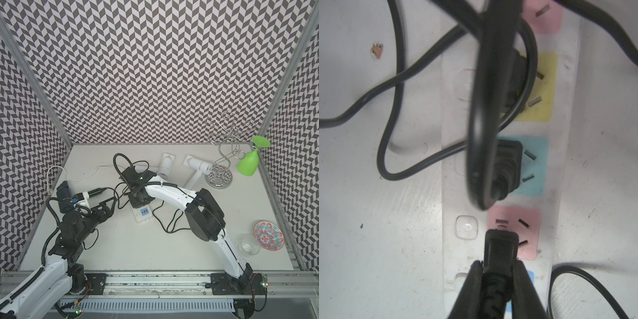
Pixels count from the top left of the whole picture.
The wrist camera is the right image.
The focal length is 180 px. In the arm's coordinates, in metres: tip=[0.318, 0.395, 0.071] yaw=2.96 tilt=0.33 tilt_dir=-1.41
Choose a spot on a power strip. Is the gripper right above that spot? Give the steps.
Power strip: pixel (454, 198)
Spot straight below the gripper: (492, 267)
Error right in the picture ≈ -0.029 m
Error up in the picture ≈ 0.024 m
Picture right, in the arm's axes = (cos(yaw), sin(yaw)) = (cos(2.96), sin(2.96)) = (-0.984, 0.181)
Picture up, in the arm's axes = (-sin(yaw), cos(yaw)) = (-0.181, -0.984)
Move = error right · picture right + error up · picture up = -0.029 · (-0.984, 0.181) + 0.024 · (-0.181, -0.984) = (0.024, -0.029) m
New position = tip + move = (0.318, 0.395) + (0.024, -0.029) = (0.342, 0.366) m
Length of the move = √(0.024² + (-0.029)²) = 0.038 m
Lined up (within 0.02 m)? 0.038 ≥ 0.02, so no
